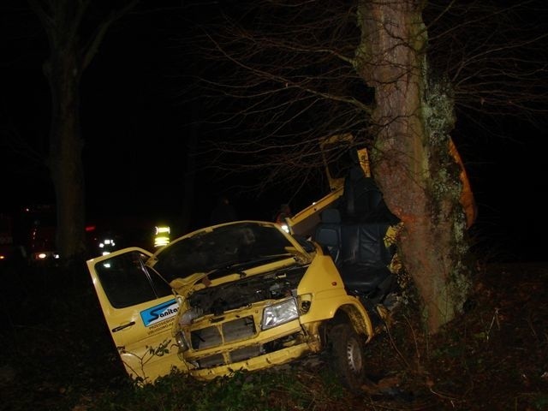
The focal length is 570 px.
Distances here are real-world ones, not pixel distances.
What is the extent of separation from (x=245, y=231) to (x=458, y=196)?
2.35m

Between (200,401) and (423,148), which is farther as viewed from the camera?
(423,148)

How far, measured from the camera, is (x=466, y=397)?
484 centimetres

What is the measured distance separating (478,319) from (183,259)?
3192mm

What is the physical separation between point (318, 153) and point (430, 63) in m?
1.53

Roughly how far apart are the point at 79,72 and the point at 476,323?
935 cm

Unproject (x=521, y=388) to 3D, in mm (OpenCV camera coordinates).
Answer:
(2096, 1545, 4781)

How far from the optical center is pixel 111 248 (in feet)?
45.6

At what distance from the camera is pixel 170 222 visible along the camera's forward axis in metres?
27.7

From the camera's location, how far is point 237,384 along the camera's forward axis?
4.79 meters

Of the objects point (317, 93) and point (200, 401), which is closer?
point (200, 401)

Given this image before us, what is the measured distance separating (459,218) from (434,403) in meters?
1.99

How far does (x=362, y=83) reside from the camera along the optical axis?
25.3 feet

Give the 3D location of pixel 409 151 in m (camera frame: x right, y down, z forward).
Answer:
(1.37, -0.54, 5.73)

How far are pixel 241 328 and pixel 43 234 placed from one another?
1204 centimetres

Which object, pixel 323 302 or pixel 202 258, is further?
pixel 202 258

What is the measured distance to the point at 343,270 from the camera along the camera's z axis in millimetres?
7324

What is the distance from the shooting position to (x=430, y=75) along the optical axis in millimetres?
5848

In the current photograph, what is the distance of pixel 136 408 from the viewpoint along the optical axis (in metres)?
4.89

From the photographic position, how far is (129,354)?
528 centimetres

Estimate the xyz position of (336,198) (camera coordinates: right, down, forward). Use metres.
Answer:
(1.02, -0.12, 9.28)
